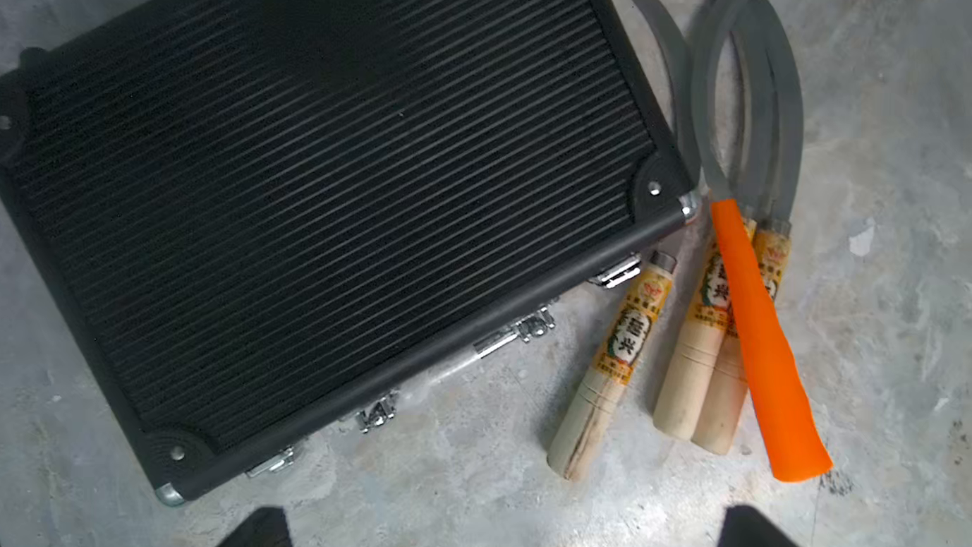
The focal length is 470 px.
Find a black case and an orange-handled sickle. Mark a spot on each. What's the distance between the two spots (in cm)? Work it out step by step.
Black case: pixel (307, 173), depth ≈ 22.4 cm
Orange-handled sickle: pixel (796, 449), depth ≈ 25.0 cm
Offset across the image ≈ 28.0 cm
Depth offset = 25.0 - 22.4 = 2.6 cm
Total distance = sqrt(offset across the image^2 + depth offset^2) = sqrt(28.0^2 + 2.6^2) = 28.1 cm
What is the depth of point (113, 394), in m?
0.22
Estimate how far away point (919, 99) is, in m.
0.30
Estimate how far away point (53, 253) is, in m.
0.22
